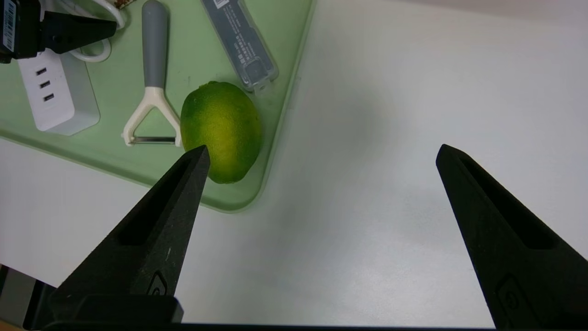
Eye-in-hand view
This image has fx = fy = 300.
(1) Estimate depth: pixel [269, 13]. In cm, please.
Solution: around 28.4 cm
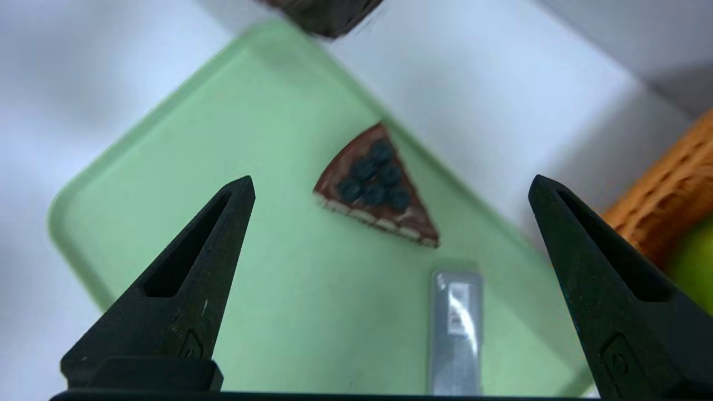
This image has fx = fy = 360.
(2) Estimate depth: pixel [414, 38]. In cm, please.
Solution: around 31.2 cm
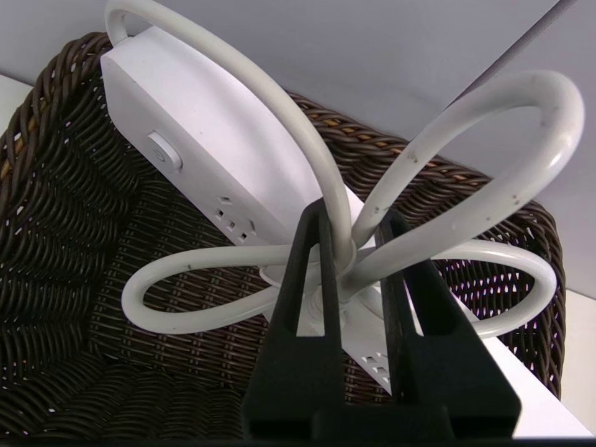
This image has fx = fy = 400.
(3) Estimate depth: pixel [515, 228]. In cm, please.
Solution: around 24.4 cm
